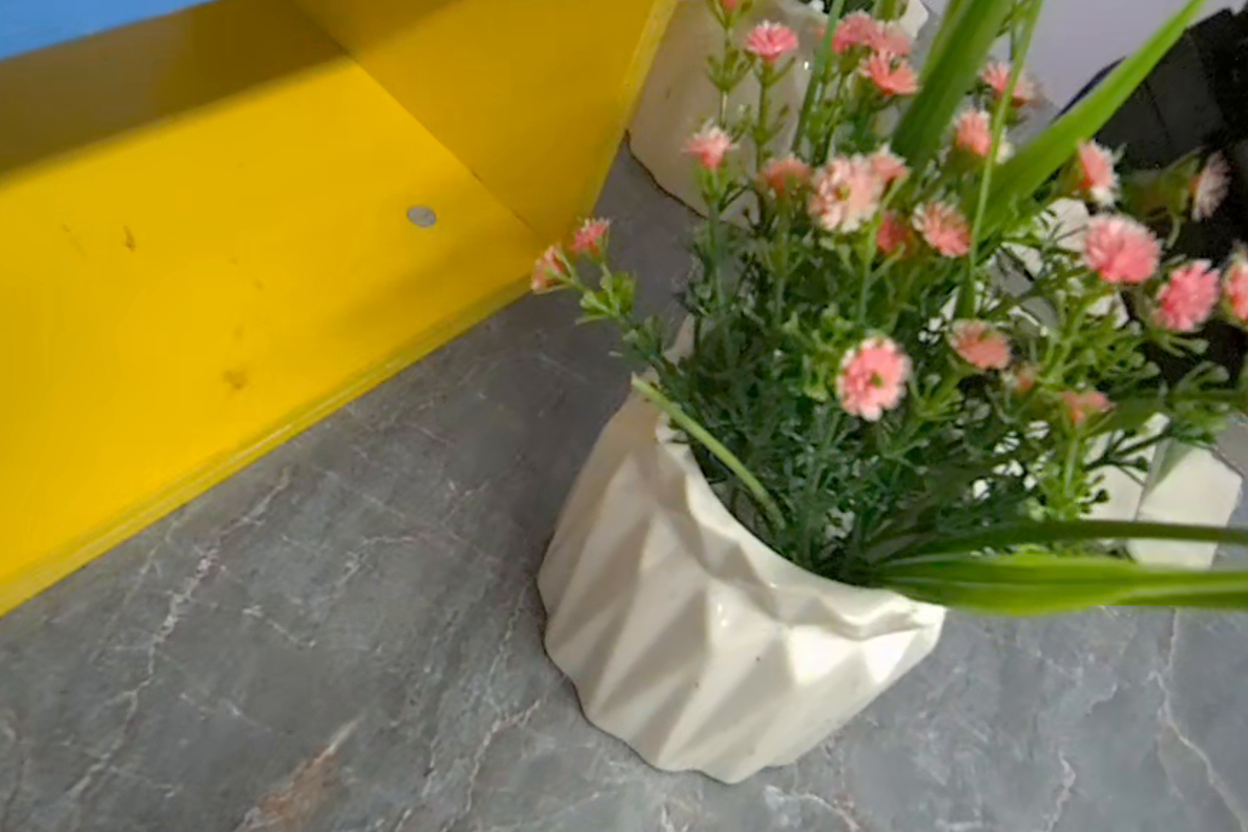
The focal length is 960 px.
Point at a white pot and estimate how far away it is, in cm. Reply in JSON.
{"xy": [724, 654], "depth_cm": 20.9}
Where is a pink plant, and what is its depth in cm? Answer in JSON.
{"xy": [875, 369], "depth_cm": 15.5}
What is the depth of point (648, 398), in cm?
19.9
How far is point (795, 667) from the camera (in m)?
0.203
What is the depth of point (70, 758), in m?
0.211
